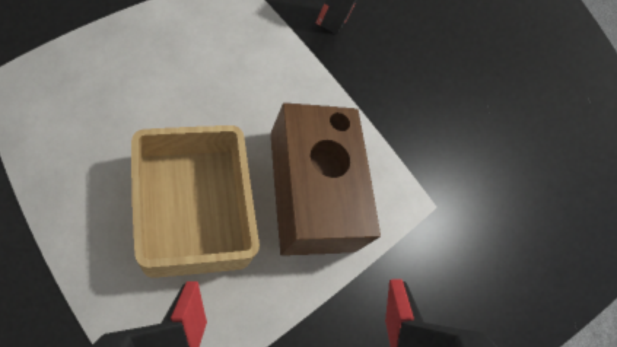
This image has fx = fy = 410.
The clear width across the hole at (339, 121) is 1.6 centimeters.
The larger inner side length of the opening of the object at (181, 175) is 8.2 centimeters.
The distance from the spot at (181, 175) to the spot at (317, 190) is 9.7 centimeters.
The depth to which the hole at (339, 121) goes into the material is 1.3 centimeters.
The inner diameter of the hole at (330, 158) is 2.9 centimeters.
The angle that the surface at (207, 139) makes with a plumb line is 1 degree.
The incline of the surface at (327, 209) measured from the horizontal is 0 degrees.
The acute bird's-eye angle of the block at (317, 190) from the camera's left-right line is 84 degrees.
